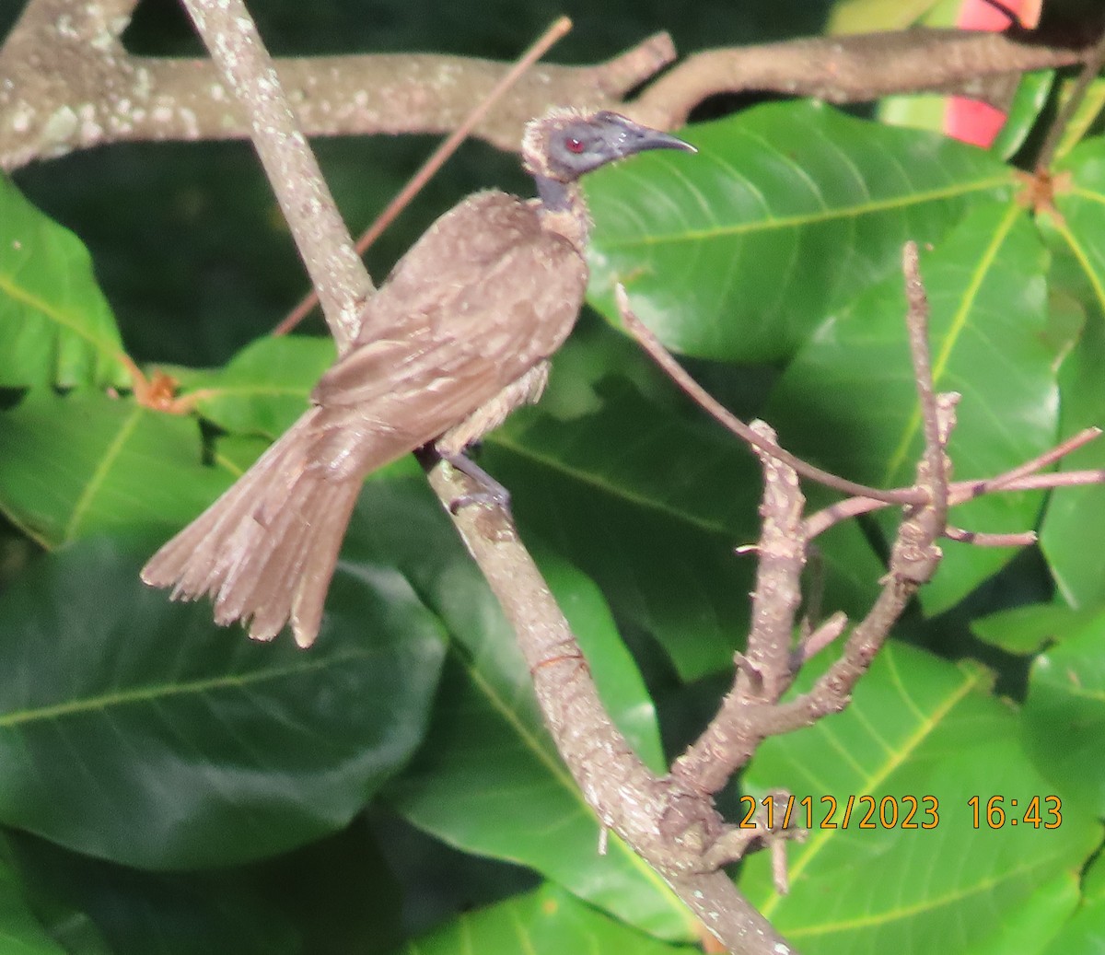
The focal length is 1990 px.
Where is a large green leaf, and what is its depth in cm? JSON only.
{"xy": [505, 727], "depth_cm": 97.9}
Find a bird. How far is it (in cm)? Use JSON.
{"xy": [411, 381], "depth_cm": 97.9}
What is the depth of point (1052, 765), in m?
0.952
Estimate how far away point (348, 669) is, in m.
0.936
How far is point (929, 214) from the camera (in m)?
1.056
